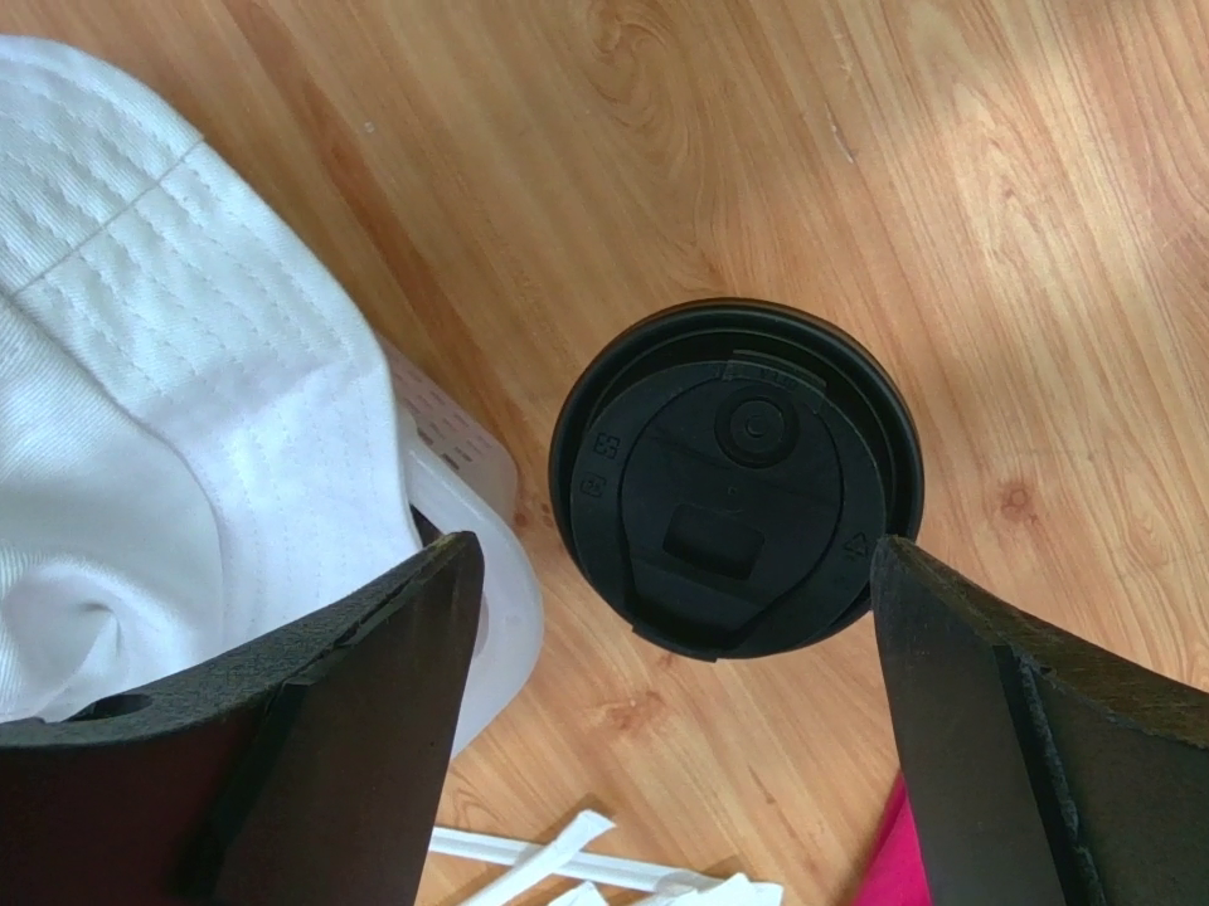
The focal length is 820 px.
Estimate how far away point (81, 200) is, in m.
0.147
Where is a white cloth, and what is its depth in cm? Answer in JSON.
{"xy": [137, 501], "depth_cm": 16.2}
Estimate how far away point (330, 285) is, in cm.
17.1
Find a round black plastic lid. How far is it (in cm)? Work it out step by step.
Position in the image: (737, 473)
Edge pixels: (555, 513), (916, 441)
Apparent size = sqrt((916 - 555)**2 + (513 - 441)**2) = 368 px
Physical size ~ 8.4 cm
Distance from the camera = focal length * physical size / apparent size = 820 * 8.4 / 368 = 18.7 cm
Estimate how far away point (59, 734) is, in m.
0.060
